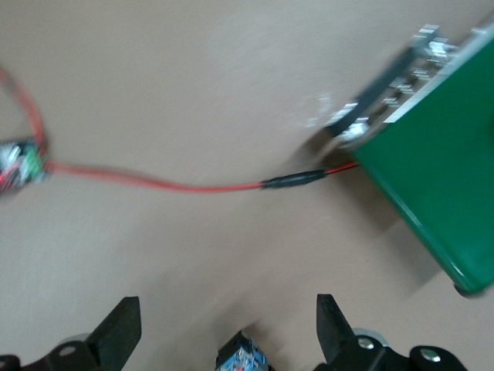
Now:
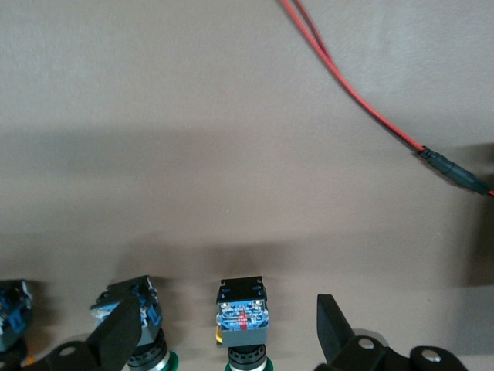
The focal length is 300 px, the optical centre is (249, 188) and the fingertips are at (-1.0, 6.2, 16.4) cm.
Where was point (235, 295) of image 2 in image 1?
[224, 357]
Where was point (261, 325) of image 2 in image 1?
[253, 367]
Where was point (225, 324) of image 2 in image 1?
out of view
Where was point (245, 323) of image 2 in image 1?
out of view
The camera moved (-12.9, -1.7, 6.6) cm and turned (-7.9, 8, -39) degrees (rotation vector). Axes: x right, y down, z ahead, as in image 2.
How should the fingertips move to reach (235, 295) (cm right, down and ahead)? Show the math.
Same point in image 1: (224, 357)
Lens distortion: small
Without the rotation = (224, 357) rotated by (7.9, -8, 39) degrees = (100, 250)
Disparity in x = 100 - 235 = -135 px
Pixels from centre = 100 - 249 = -149 px
Depth = (focal length * move right - pixels from centre * move ahead) / disparity = (300 * (-12.9) - (-149) * 6.6) / (-135) = (-3870 - (-983.4)) / (-135) = -2886.6 / (-135) = 21.4 cm
Right of the camera = (x - centre x) * depth / focal length = (235 - 249) * 21.4 / 300 = -1.0 cm
Down from the camera = (y - centre y) * depth / focal length = (295 - 188) * 21.4 / 300 = 7.6 cm
Offset = (right, down, depth) - fingertips = (-1.0, 7.6, 21.4) - (-1.0, 6.2, 16.4) = (0.0, 1.4, 5.0) cm
Between the fingers? no
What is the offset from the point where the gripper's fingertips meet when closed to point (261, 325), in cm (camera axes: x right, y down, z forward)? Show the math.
Same point in image 1: (253, 367)
Lens distortion: small
Without the rotation = (253, 367) rotated by (7.9, -8, 39) degrees = (118, 274)
Disparity in x = 118 - 261 = -143 px
Pixels from centre = 118 - 249 = -131 px
Depth = (focal length * move right - pixels from centre * move ahead) / disparity = (300 * (-12.9) - (-131) * 6.6) / (-143) = (-3870 - (-864.6)) / (-143) = -3005.4 / (-143) = 21.0 cm
Right of the camera = (x - centre x) * depth / focal length = (261 - 249) * 21.0 / 300 = 0.8 cm
Down from the camera = (y - centre y) * depth / focal length = (325 - 188) * 21.0 / 300 = 9.6 cm
Offset = (right, down, depth) - fingertips = (0.8, 9.6, 21.0) - (-1.0, 6.2, 16.4) = (1.8, 3.4, 4.6) cm
Between the fingers? no
